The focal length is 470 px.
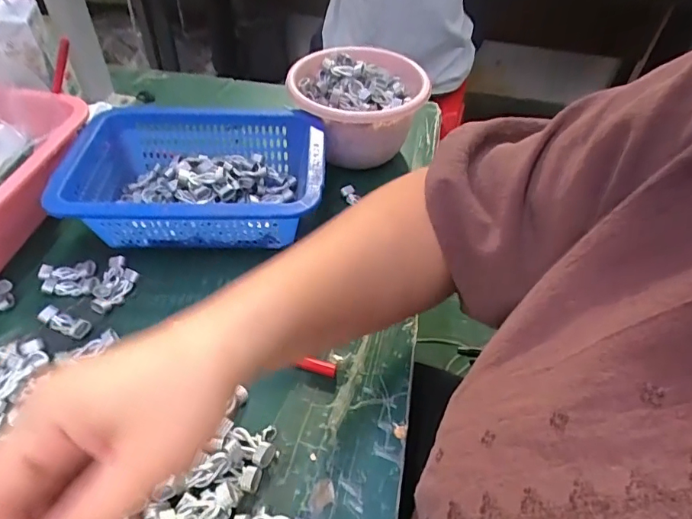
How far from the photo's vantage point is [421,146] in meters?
0.573

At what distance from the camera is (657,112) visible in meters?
0.190

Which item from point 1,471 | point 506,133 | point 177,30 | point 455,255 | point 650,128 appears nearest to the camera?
point 1,471

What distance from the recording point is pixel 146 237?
41.1 centimetres

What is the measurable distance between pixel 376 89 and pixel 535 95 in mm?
1698

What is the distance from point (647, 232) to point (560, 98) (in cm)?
192.0

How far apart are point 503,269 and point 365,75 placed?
0.282 meters

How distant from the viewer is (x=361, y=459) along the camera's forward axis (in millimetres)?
314

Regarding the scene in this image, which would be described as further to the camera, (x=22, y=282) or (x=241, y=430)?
(x=22, y=282)

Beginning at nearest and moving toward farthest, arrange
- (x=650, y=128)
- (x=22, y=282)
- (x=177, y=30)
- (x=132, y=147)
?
1. (x=650, y=128)
2. (x=22, y=282)
3. (x=132, y=147)
4. (x=177, y=30)

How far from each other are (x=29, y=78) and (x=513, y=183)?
1.669ft

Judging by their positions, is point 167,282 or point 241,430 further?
point 167,282

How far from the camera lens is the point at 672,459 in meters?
0.151

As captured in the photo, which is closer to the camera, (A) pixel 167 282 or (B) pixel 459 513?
(B) pixel 459 513

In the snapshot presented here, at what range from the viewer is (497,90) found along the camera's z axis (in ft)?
6.076

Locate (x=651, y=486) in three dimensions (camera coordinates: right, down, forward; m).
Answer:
(0.099, 0.073, 0.151)

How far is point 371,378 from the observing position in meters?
0.354

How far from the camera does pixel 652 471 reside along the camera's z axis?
6.03 inches

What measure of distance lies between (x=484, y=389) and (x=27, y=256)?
0.403 metres

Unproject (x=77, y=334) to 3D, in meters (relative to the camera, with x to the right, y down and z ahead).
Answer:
(-0.209, 0.059, 0.365)

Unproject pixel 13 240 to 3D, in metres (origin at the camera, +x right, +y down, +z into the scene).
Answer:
(-0.281, -0.016, 0.396)

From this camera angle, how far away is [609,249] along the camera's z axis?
0.632 ft

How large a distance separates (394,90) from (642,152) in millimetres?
327
